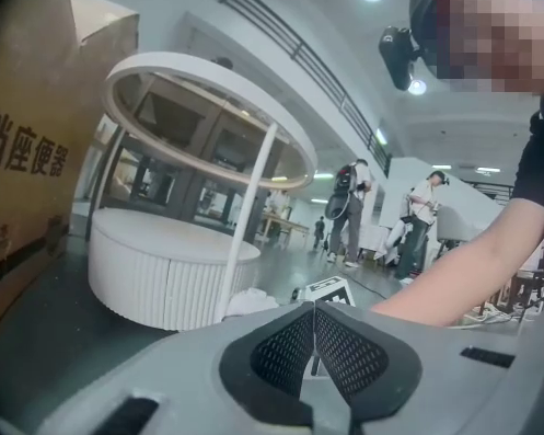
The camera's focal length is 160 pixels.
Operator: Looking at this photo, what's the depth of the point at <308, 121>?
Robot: Measured from the camera, the point at <308, 121> is 3.14 m away.
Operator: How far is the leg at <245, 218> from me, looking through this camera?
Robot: From where the picture was taken, the leg at <245, 218> is about 0.23 m away.
